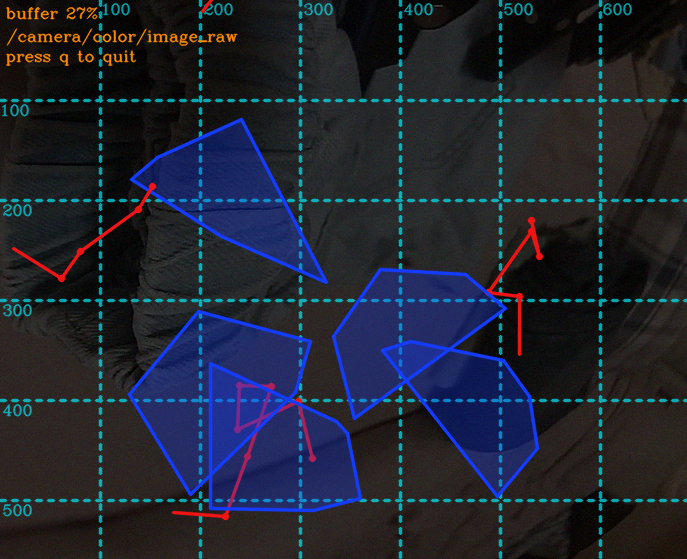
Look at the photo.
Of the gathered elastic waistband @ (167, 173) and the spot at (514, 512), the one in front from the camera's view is the gathered elastic waistband @ (167, 173).
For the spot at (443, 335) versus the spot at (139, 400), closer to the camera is the spot at (139, 400).
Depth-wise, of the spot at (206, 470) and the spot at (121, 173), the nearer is the spot at (121, 173).
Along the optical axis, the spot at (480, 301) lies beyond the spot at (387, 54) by 38.3 centimeters.
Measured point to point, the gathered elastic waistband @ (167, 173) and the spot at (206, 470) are 35.8 centimeters apart.
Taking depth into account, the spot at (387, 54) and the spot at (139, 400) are 24.3 centimeters apart.
